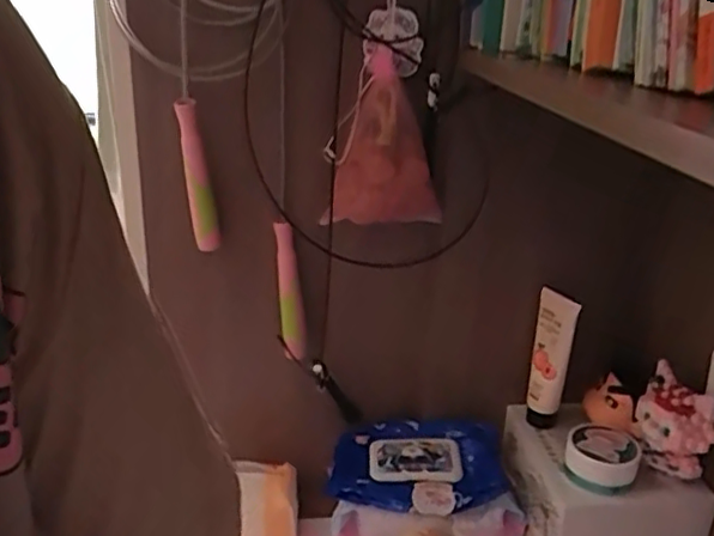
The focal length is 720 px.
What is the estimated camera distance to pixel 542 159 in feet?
1.774

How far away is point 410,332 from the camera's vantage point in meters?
0.890

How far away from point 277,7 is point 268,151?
0.438 feet

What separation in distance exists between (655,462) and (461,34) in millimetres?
449

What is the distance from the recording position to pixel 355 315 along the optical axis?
92.3 cm

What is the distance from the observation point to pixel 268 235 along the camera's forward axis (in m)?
0.711

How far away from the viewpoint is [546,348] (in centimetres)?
74.6

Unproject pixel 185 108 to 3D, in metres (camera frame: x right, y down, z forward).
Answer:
(-0.154, -0.143, 0.645)

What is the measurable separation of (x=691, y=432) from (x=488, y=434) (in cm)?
20.4

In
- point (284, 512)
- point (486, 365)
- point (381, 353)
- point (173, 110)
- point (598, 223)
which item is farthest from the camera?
point (381, 353)

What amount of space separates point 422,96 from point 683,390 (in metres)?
0.365

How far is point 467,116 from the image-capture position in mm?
647

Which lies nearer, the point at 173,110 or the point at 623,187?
the point at 623,187

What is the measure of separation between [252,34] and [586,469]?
503mm

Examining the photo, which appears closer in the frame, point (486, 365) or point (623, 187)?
point (623, 187)

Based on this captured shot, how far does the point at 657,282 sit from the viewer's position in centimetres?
52.8

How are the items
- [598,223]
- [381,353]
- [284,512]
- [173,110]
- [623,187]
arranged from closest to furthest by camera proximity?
[623,187] → [598,223] → [173,110] → [284,512] → [381,353]

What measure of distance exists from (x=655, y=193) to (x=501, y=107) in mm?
215

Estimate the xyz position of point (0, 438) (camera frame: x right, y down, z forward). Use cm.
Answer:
(-10.3, 4.9, 20.8)

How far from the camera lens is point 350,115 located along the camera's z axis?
670 mm

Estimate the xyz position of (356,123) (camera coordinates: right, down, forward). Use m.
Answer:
(-0.001, -0.135, 0.673)

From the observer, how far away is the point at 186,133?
2.141ft

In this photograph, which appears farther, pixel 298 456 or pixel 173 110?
pixel 298 456
